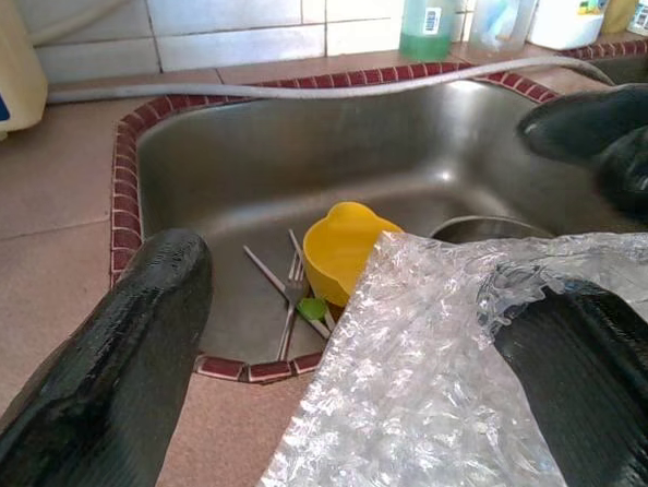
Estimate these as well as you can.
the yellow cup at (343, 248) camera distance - 43.4 centimetres
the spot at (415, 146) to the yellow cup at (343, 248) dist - 18.2 centimetres
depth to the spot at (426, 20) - 48.5 centimetres
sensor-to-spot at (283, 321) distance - 41.4 centimetres
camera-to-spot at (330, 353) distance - 11.8 centimetres
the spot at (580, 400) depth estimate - 7.2 centimetres
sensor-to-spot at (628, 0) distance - 60.7 centimetres
